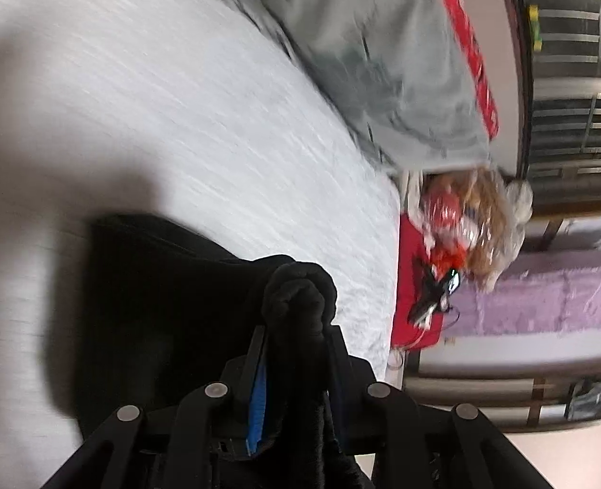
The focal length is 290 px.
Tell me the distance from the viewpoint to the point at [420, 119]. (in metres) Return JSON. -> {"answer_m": 0.435}
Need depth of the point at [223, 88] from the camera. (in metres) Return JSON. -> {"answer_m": 0.256}
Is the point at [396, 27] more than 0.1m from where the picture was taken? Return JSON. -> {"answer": true}
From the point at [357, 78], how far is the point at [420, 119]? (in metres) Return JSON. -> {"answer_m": 0.136}
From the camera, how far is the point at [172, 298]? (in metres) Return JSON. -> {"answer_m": 0.176}
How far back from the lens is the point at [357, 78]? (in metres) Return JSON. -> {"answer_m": 0.376}
